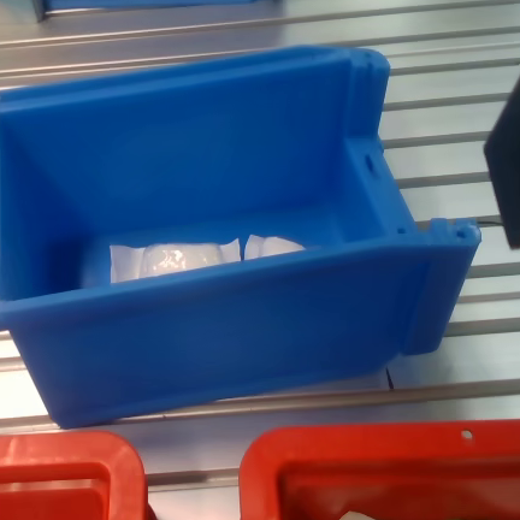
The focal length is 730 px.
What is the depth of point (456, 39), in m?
0.608
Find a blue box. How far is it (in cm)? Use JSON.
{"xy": [199, 336], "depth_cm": 36.0}
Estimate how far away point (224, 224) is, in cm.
49.9
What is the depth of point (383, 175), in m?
0.431
